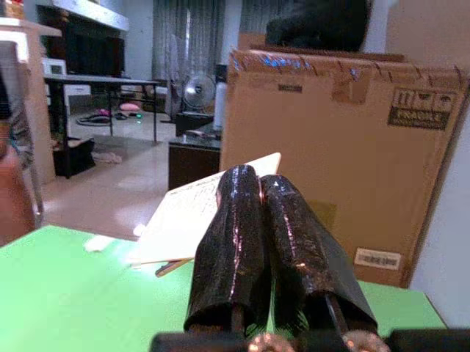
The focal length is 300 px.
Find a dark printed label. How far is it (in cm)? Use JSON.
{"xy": [419, 109], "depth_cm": 40.5}
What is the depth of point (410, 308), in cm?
39.7
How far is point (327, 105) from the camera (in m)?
0.42
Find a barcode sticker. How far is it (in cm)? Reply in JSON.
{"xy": [377, 259], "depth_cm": 47.2}
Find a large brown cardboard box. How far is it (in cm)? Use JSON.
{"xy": [330, 155], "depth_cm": 44.1}
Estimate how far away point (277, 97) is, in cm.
43.1
